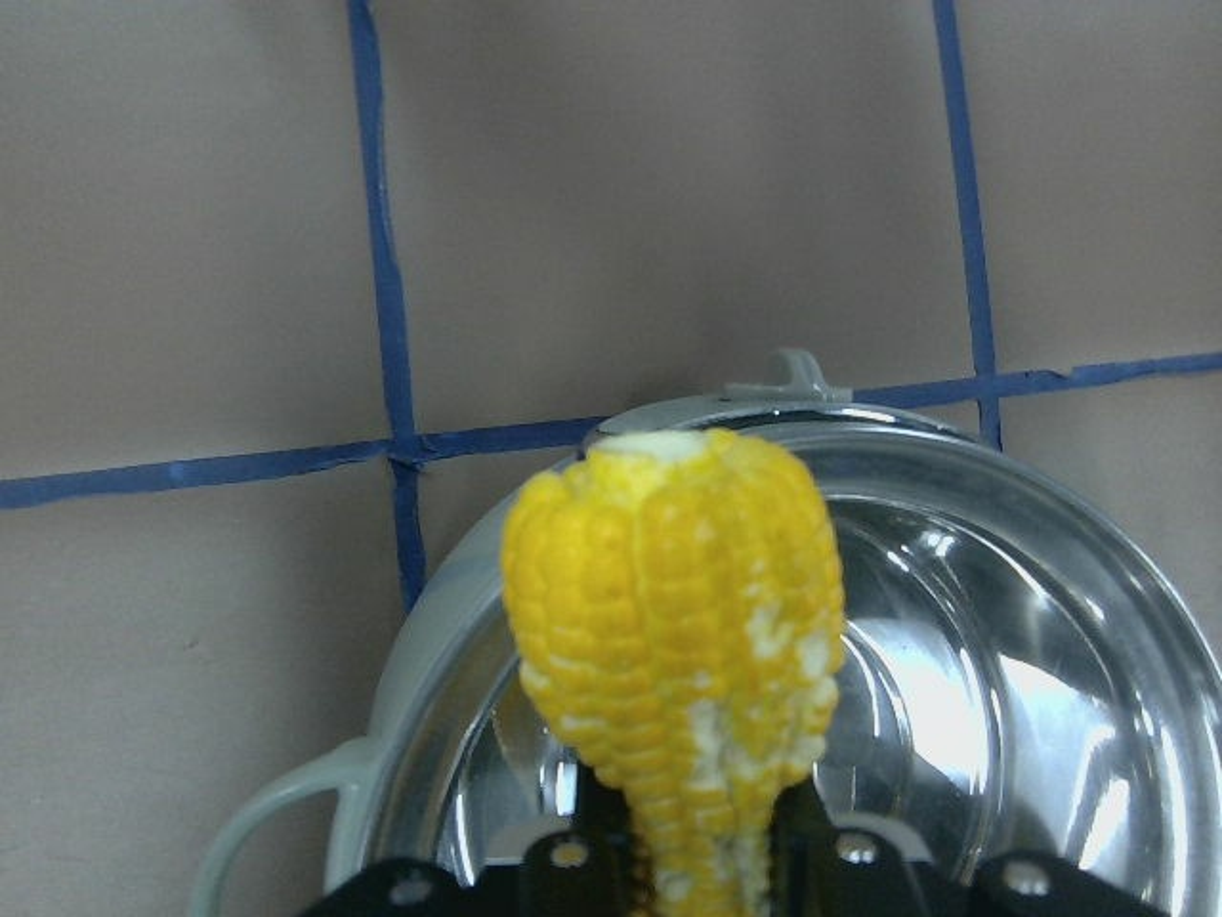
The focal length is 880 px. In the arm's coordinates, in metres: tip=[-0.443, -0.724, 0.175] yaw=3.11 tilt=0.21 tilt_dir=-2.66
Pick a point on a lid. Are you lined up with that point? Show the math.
Lid: pixel (1033, 688)
Going straight down, the gripper lands at: (684, 778)
Gap right in the image ≈ 0.132 m
Gap up in the image ≈ -0.014 m (as if seen from straight overhead; perspective puts the point's pixel above the landing spot)
Image right, in the arm's axes = (cos(yaw), sin(yaw)) = (cos(3.11), sin(3.11)) = (-1.000, 0.032)
Image up, in the arm's axes = (-sin(yaw), cos(yaw)) = (-0.032, -1.000)
Move = gap right * image right + gap up * image up = 0.132 * (-1.000, 0.032) + (-0.014) * (-0.032, -1.000) = (-0.132, 0.018) m
Goal = tip + move = (-0.443, -0.724) + (-0.132, 0.018) = (-0.575, -0.706) m
Distance to move = sqrt((-0.132)^2 + 0.018^2) = 0.133 m
Lined up (within 0.02 m)? 0.133 >= 0.02, so no
